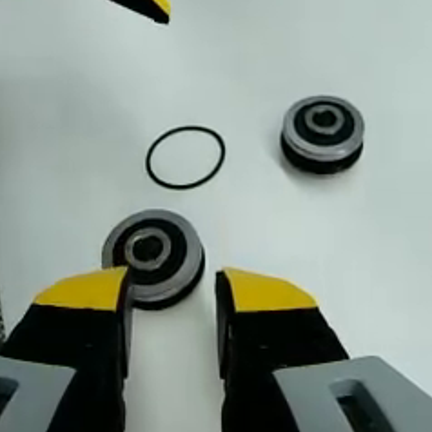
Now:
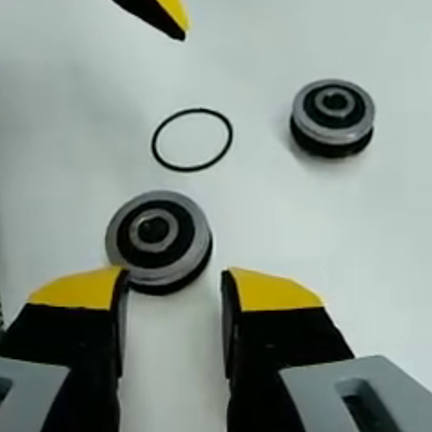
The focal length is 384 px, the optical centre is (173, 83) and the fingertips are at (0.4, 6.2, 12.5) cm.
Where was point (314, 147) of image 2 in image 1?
[305, 164]
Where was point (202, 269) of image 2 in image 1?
[195, 284]
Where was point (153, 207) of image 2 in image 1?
[147, 226]
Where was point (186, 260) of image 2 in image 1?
[179, 276]
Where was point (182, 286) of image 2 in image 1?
[177, 301]
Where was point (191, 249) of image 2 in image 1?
[184, 266]
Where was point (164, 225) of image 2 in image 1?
[158, 244]
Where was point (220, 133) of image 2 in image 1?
[213, 150]
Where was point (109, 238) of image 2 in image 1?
[106, 255]
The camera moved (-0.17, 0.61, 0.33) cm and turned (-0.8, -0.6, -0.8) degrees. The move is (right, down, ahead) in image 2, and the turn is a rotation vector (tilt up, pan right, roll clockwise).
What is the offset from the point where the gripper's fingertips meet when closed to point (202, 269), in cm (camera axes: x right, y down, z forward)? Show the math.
In image 1: (195, 284)
Lens distortion: too large to triangulate
Depth ≈ 14.0 cm
Right of the camera ≈ 1.1 cm
Down from the camera ≈ 7.4 cm
Offset = (right, down, depth) - fingertips = (1.1, 7.4, 14.0) - (0.4, 6.2, 12.5) = (0.7, 1.2, 1.5) cm
If I closed now, would that point be between the fingertips? maybe
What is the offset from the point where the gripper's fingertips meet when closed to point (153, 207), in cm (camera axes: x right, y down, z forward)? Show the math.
In image 1: (147, 226)
Lens distortion: too large to triangulate
Depth ≈ 15.3 cm
Right of the camera ≈ -0.8 cm
Down from the camera ≈ 5.2 cm
Offset = (right, down, depth) - fingertips = (-0.8, 5.2, 15.3) - (0.4, 6.2, 12.5) = (-1.2, -1.0, 2.8) cm
If I closed now, would that point be between the fingertips? no
